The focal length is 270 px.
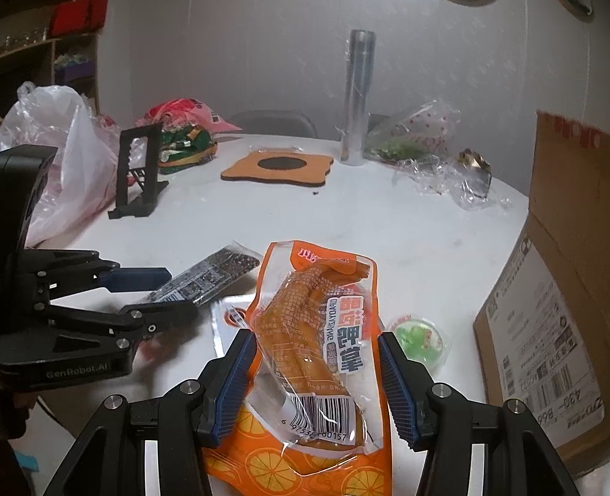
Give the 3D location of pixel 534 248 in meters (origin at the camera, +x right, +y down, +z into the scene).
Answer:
(0.146, -0.003, 0.126)

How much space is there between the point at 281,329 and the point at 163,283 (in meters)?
0.127

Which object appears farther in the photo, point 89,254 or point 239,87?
point 239,87

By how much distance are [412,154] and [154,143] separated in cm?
50.0

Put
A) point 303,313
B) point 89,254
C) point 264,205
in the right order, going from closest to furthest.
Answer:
point 303,313 → point 89,254 → point 264,205

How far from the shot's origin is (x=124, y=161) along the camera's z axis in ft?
1.139

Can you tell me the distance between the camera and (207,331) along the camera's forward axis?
18.9 cm

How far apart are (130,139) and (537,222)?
1.652ft

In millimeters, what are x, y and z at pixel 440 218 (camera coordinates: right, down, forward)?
(206, -48, 375)

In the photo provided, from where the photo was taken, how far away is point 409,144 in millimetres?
517

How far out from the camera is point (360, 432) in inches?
3.41

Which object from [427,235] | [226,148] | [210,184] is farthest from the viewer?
[226,148]

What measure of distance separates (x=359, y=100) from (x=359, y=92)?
0.017 m

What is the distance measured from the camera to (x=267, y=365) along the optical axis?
110 mm

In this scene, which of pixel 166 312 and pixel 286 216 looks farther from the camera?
pixel 286 216

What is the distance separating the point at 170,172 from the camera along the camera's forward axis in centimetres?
49.5

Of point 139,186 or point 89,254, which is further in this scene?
point 139,186

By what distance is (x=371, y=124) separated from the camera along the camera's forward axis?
3.163ft

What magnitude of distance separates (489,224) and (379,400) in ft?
1.335

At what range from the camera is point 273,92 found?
1087 mm

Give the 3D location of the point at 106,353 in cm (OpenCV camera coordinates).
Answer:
(-9.1, 4.6, 9.1)

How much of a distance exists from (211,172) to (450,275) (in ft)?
1.457

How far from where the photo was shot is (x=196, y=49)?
1009mm
